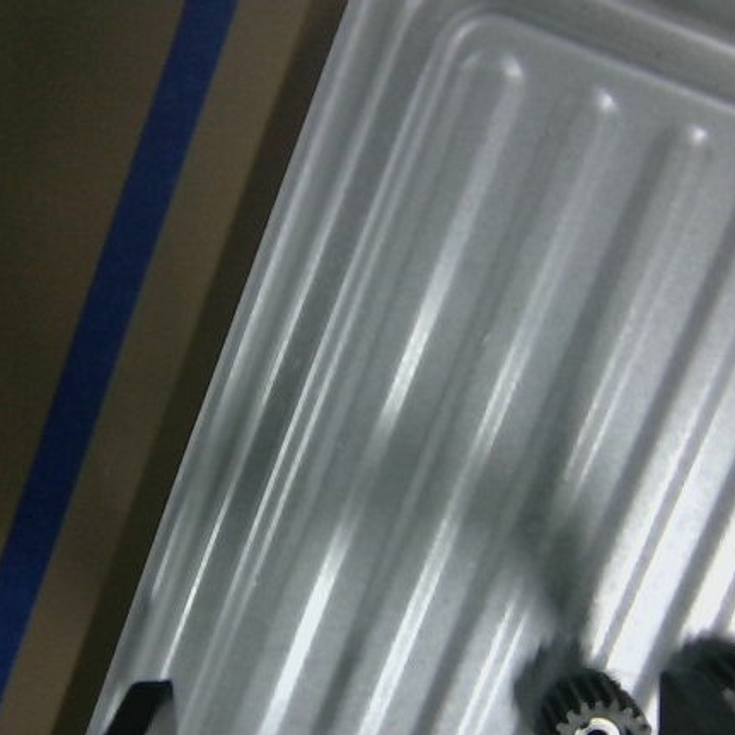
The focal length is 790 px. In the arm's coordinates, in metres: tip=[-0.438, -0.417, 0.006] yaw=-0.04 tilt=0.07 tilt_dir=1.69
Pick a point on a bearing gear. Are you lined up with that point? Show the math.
Bearing gear: at (594, 732)
Spot straight below the gripper: (409, 681)
Error right in the picture ≈ 0.036 m
Error up in the picture ≈ -0.008 m
Picture right, in the arm's axes = (cos(yaw), sin(yaw)) = (cos(-0.04), sin(-0.04)) = (0.999, -0.040)
Picture up, in the arm's axes = (-sin(yaw), cos(yaw)) = (0.040, 0.999)
Move = error right × picture right + error up × picture up = 0.036 × (0.999, -0.040) + (-0.008) × (0.040, 0.999) = (0.036, -0.009) m
Target = tip + move = (-0.438, -0.417) + (0.036, -0.009) = (-0.402, -0.426) m
Length of the move = √(0.036² + (-0.009)²) = 0.037 m
Lined up (within 0.02 m)? 0.037 ≥ 0.02, so no
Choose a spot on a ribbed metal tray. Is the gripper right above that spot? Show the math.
Ribbed metal tray: at (556, 376)
Spot straight below the gripper: (409, 681)
Error right in the picture ≈ 0.030 m
Error up in the picture ≈ 0.064 m
Picture right, in the arm's axes = (cos(yaw), sin(yaw)) = (cos(-0.04), sin(-0.04)) = (0.999, -0.040)
Picture up, in the arm's axes = (-sin(yaw), cos(yaw)) = (0.040, 0.999)
Move = error right × picture right + error up × picture up = 0.030 × (0.999, -0.040) + 0.064 × (0.040, 0.999) = (0.033, 0.063) m
Target = tip + move = (-0.438, -0.417) + (0.033, 0.063) = (-0.405, -0.354) m
Length of the move = √(0.033² + 0.063²) = 0.071 m
Lined up (within 0.02 m)? 0.071 ≥ 0.02, so no
